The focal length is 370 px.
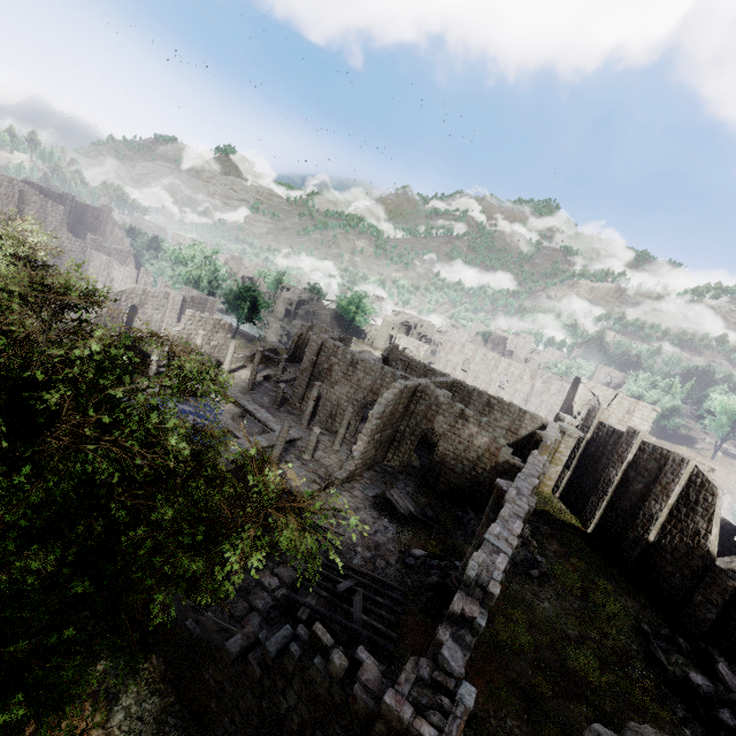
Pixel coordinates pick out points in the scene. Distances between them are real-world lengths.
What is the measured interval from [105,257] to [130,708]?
2136 inches

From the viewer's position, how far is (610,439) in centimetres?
2919

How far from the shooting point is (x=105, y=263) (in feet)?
161

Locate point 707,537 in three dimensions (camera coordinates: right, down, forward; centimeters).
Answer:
(1854, 925, 2008)

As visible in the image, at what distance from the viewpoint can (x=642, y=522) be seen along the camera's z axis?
77.7ft

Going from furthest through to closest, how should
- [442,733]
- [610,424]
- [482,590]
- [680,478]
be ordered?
[610,424], [680,478], [482,590], [442,733]

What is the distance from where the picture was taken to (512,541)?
35.1 ft

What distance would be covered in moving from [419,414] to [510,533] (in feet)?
54.6

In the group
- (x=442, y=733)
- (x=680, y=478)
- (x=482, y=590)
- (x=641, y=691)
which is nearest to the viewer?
(x=442, y=733)

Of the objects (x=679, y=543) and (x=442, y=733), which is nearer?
(x=442, y=733)

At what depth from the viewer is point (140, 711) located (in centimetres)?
999

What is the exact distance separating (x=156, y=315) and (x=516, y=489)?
4233 cm

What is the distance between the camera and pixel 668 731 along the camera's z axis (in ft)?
45.2

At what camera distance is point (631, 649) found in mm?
17312

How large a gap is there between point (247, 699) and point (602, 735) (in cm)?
1053

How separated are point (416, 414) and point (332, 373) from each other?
8.39 metres

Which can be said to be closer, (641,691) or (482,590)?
(482,590)

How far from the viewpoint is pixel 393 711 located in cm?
663

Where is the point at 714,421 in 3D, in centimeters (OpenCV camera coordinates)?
(5806, 895, 6162)

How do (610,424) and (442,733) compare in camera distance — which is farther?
(610,424)

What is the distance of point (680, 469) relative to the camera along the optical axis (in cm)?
2244

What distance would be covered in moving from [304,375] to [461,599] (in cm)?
2630

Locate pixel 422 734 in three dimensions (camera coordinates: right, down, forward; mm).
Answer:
(947, 6349, 6379)
